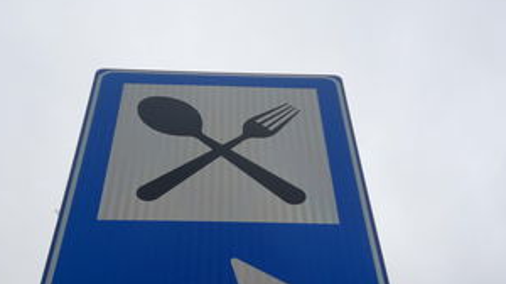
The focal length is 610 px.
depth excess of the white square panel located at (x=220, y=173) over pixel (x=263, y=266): 0.17 metres
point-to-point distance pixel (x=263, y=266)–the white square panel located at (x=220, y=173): 0.26 metres
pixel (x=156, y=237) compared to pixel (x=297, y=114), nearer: pixel (x=156, y=237)
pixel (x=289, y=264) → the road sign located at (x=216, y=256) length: 0.13 metres
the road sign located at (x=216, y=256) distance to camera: 1.08 metres
